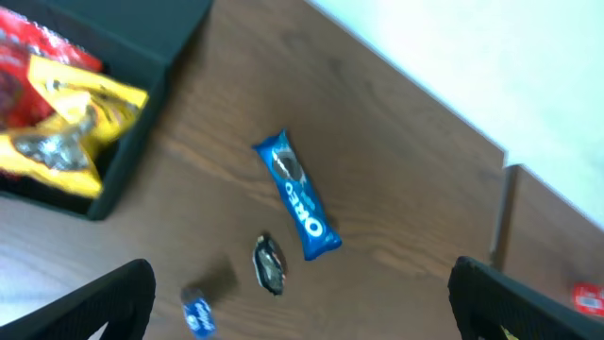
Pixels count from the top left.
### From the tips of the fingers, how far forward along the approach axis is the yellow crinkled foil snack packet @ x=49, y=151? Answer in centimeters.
roughly 20.7 centimeters

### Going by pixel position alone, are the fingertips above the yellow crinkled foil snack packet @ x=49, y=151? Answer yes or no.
no

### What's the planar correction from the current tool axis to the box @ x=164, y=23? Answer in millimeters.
left 175 millimeters; up 79 millimeters

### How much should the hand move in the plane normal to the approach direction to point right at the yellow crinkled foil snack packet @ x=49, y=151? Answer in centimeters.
left 24.9 centimeters; down 3.8 centimeters

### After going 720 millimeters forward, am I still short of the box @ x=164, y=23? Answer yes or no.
no

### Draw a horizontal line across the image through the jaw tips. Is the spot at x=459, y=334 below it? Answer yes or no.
yes

